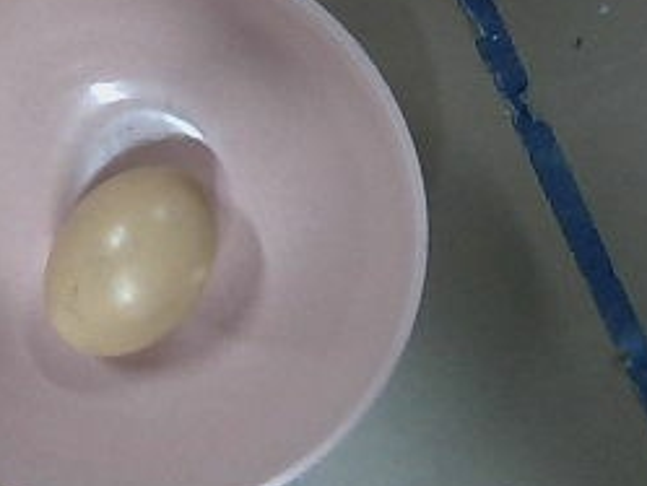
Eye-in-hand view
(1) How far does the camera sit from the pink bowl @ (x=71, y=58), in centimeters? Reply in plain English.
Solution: The pink bowl @ (x=71, y=58) lies at roughly 33.8 centimeters from the camera.
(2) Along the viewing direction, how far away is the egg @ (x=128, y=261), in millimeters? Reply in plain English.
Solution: The z-distance from the camera to the egg @ (x=128, y=261) is 325 millimeters.
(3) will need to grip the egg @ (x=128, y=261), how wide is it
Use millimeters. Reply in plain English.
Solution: The estimated width of the egg @ (x=128, y=261) is 43 millimeters.
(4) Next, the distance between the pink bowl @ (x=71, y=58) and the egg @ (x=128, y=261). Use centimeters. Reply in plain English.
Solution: The Euclidean distance from the pink bowl @ (x=71, y=58) to the egg @ (x=128, y=261) measures 6.0 centimeters.
